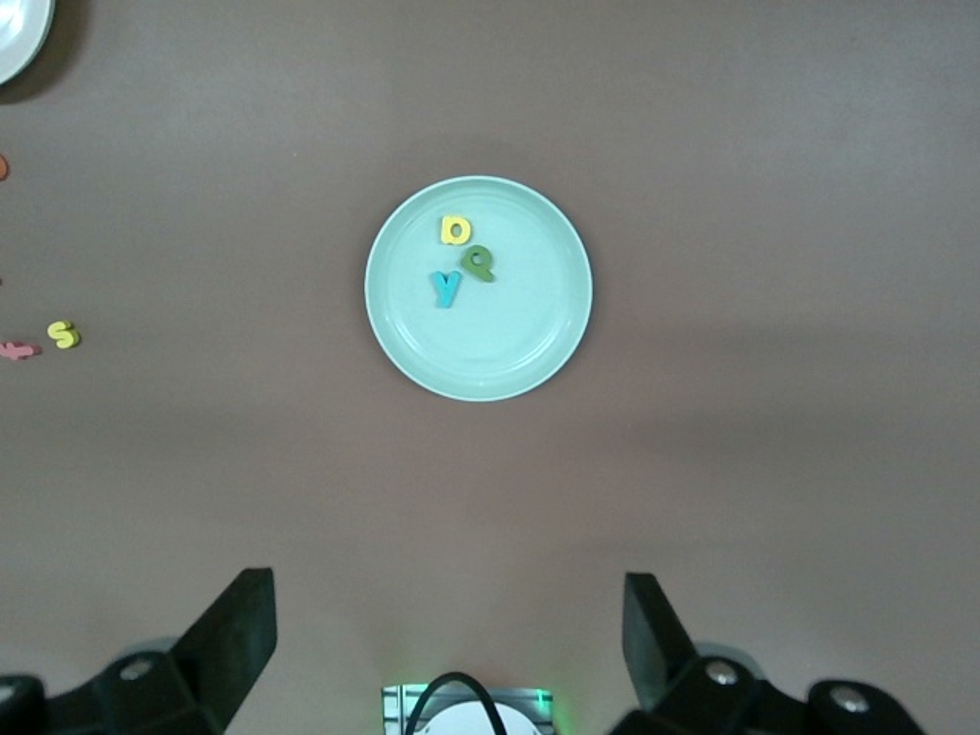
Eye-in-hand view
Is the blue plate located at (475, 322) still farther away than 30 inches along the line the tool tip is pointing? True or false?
False.

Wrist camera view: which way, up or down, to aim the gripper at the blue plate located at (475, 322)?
Up in the wrist-cam view.

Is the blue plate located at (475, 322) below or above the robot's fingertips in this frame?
The blue plate located at (475, 322) appears above the robot's fingertips in the frame.

